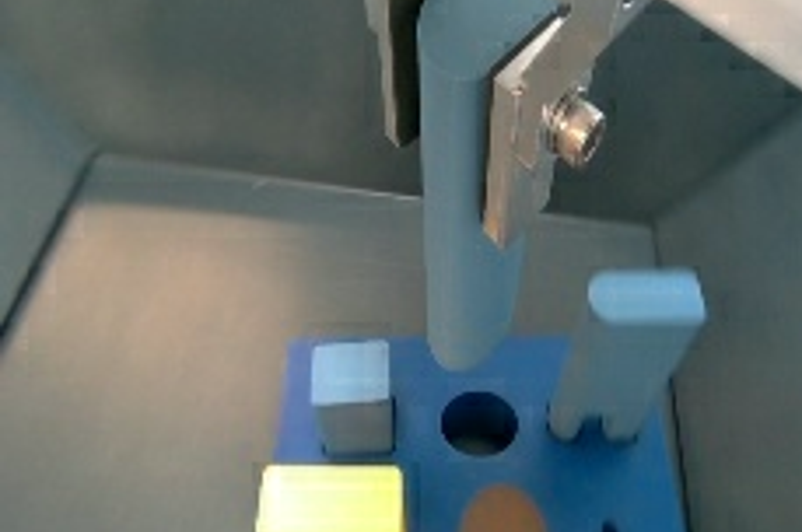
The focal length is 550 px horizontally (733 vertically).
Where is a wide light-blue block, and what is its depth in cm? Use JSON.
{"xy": [635, 330], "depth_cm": 24.6}
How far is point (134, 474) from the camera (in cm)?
35.6
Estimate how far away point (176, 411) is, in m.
0.376
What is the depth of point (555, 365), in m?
0.344
